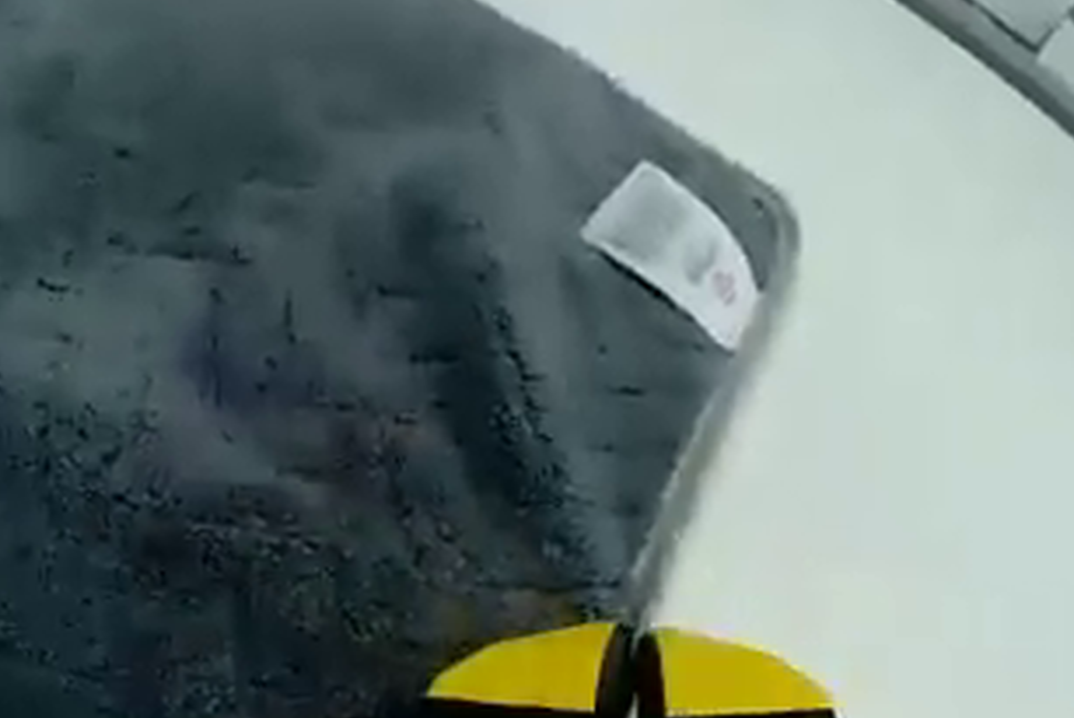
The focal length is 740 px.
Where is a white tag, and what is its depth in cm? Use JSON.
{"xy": [648, 225], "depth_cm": 19.8}
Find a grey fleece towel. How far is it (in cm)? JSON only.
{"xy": [113, 362], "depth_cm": 10.9}
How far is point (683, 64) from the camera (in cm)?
32.5
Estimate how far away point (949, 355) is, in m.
0.24
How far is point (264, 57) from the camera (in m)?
0.17
